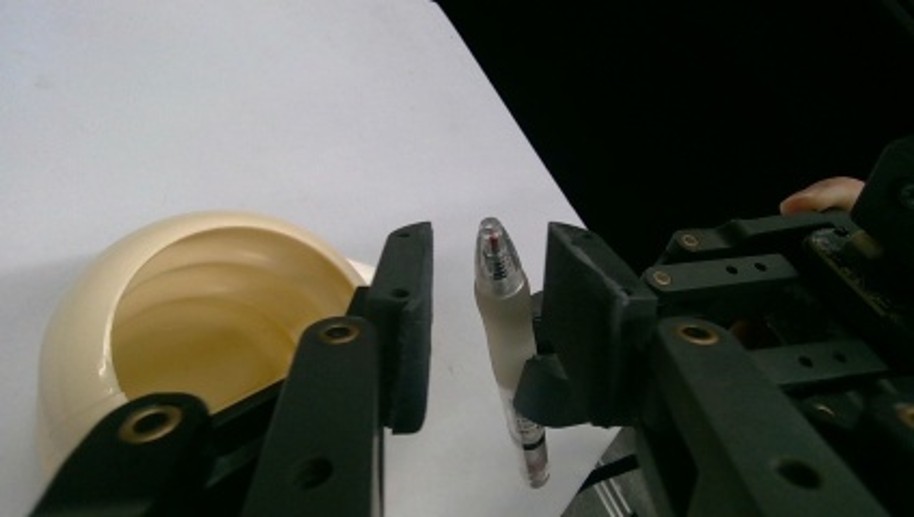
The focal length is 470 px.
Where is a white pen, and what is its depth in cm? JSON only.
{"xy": [503, 285], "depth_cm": 9.6}
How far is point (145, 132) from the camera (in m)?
0.256
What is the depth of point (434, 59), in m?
0.497
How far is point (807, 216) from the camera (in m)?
0.154
